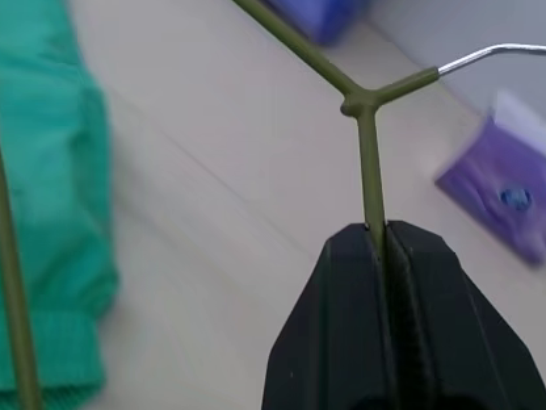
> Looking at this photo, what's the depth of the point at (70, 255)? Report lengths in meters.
0.207 m from the camera.
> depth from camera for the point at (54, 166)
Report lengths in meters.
About 0.222 m.
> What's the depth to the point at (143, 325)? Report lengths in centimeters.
Estimated at 22.4 cm.
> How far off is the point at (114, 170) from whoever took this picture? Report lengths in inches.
That's 10.8 in.
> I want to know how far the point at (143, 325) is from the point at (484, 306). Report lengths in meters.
It's about 0.178 m.
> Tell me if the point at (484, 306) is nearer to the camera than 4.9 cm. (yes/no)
No
